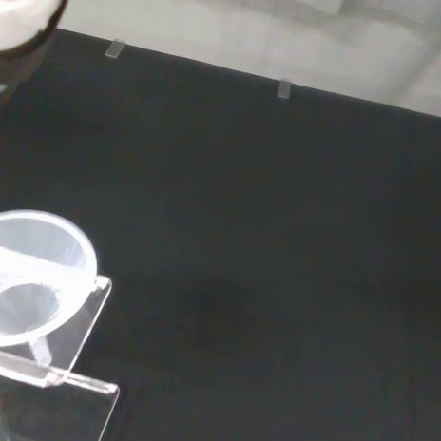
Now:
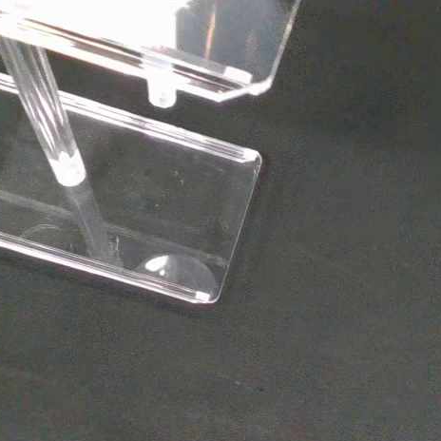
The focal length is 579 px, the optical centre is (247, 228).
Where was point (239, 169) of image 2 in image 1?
[104, 398]
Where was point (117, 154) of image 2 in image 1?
[23, 390]
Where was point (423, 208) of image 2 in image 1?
[227, 419]
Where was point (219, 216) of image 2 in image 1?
[87, 430]
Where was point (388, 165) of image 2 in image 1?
[206, 390]
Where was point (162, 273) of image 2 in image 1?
out of view
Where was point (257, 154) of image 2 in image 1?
[116, 387]
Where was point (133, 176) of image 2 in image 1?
[32, 404]
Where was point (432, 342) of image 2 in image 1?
out of view
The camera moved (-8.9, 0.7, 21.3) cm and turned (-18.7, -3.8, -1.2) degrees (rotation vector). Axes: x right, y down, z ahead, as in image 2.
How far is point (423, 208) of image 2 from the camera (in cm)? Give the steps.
In image 1: (227, 419)
Lens distortion: small
Corrected for the turn = (227, 419) rotated by (18.7, 3.8, 1.2) degrees = (264, 223)
Disparity in x = 264 - 423 = -159 px
Pixels from centre = 264 - 247 = 17 px
Depth = (focal length · move right - pixels from centre · move ahead) / disparity = (579 · (-8.9) - 17 · 21.3) / (-159) = (-5153.1 - 362.1) / (-159) = -5515.2 / (-159) = 34.7 cm
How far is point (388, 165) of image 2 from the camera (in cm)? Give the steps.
In image 1: (206, 390)
Lens distortion: small
Corrected for the turn = (206, 390) rotated by (18.7, 3.8, 1.2) degrees = (244, 196)
Disparity in x = 244 - 388 = -144 px
Pixels from centre = 244 - 247 = -3 px
Depth = (focal length · move right - pixels from centre · move ahead) / disparity = (579 · (-8.9) - (-3) · 21.3) / (-144) = (-5153.1 - (-63.9)) / (-144) = -5089.2 / (-144) = 35.3 cm
